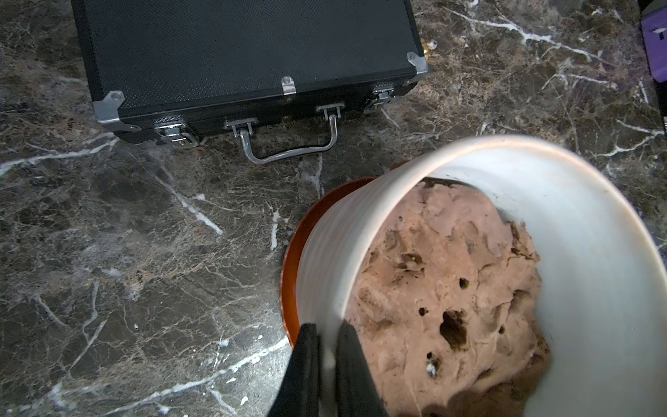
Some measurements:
How far forward is the metal handle at (311,149), measured from the fingertips along where the gripper points (inches)? Round it. Number only.
Answer:
8
Which side of the fingers is the black case at (205,67) on, and how far over (inches)? Round it. Number only. Count right as positive.
Answer:
-4
Which direction along the image's vertical axis must the gripper shift to point at the metal handle at (311,149)?
Answer:
up
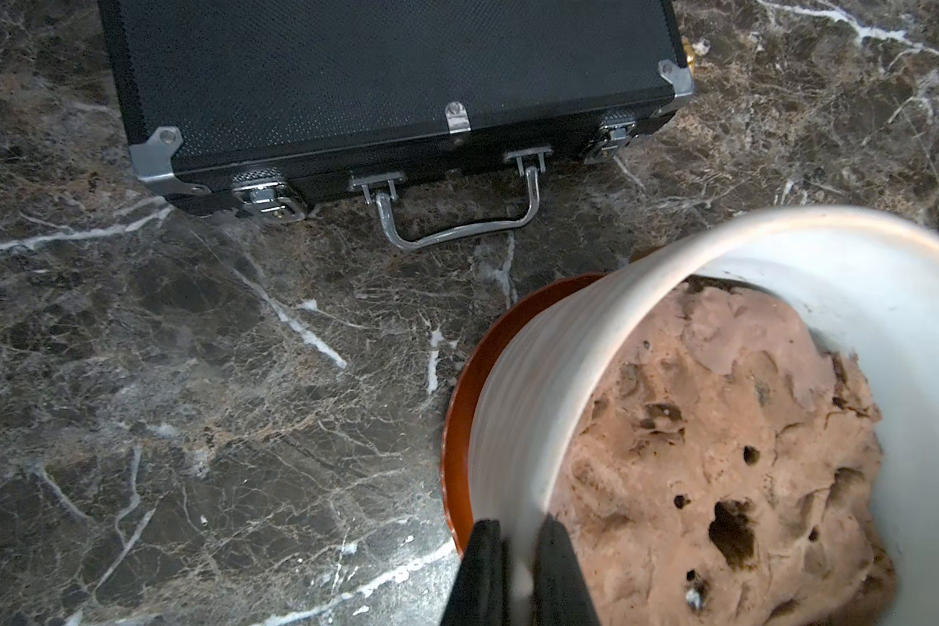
How far forward is the black case at (294,87), measured from the fingertips along where the gripper points (inches)? Round it. Number only.
Answer:
6
Which side of the fingers is the black case at (294,87) on, and how far over (inches)? Round it. Number only. Count right as positive.
Answer:
-4
Which direction along the image's vertical axis must the gripper shift to point at the metal handle at (477,228)?
Answer:
up
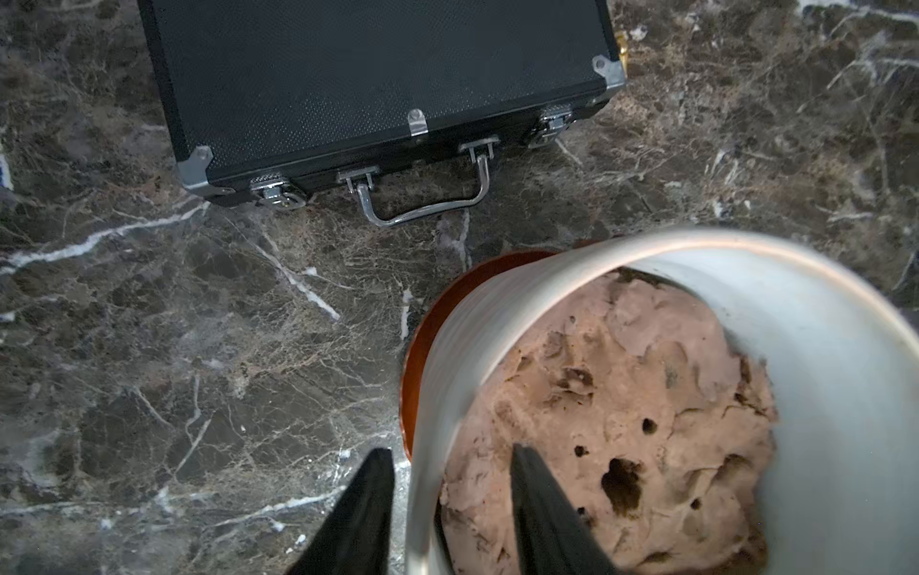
How far forward is the black case at (311,97), measured from the fingertips along where the gripper points (inches)? Round it. Number only.
Answer:
7
Which side of the fingers is the black case at (311,97) on, and how far over (inches)? Round it. Number only. Positive means right.
Answer:
-4
Which direction along the image's vertical axis must the gripper shift to point at the black case at (311,97)?
Answer:
up
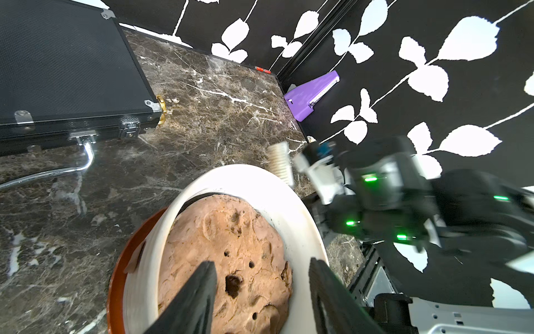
How far forward is the black case at (75,86), measured from the fingertips along where the gripper points (inches)? Round it. Number only.
Answer:
8
Which side of the fingers is the black case at (75,86) on, and how far over (inches)? Round it. Number only. Use signs: + is right.
Answer:
-10
Which direction along the image's vertical axis must the gripper shift to point at the black case at (75,86)?
Answer:
up
